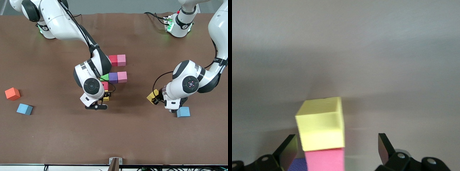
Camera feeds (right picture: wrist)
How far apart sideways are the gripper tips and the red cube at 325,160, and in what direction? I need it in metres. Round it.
0.02m to the left

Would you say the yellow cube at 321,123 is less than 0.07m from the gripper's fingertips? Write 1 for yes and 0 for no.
1

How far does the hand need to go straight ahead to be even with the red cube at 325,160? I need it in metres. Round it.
0.05m

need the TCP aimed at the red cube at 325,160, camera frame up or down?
Down

